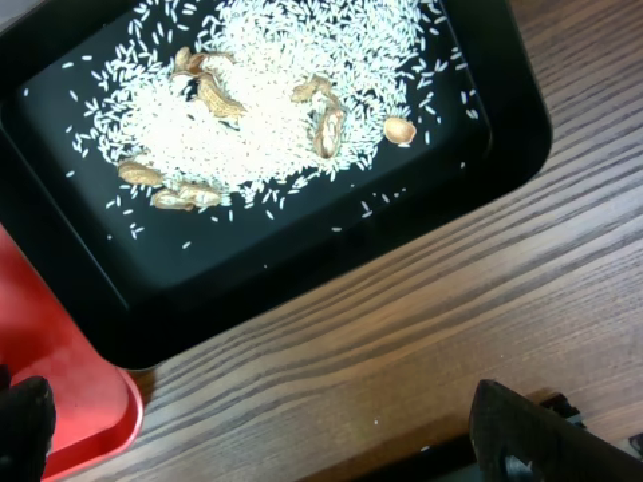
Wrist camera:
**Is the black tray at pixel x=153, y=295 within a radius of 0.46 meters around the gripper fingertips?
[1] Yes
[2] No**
1

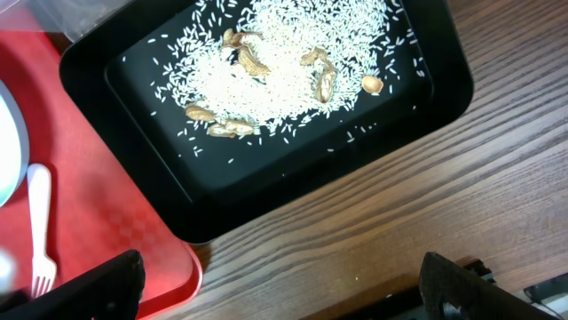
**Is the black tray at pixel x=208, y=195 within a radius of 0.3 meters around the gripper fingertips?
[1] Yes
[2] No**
1

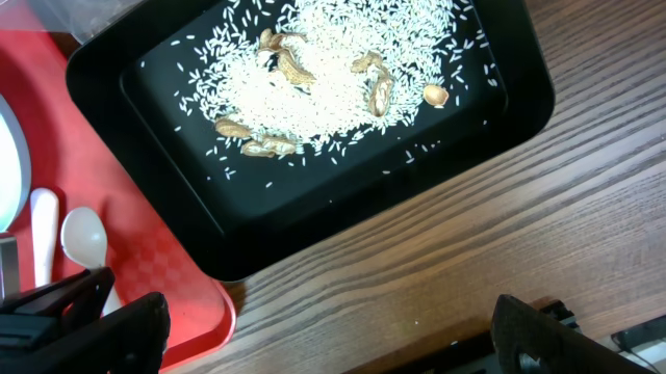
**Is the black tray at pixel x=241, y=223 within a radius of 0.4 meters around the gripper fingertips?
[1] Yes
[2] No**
1

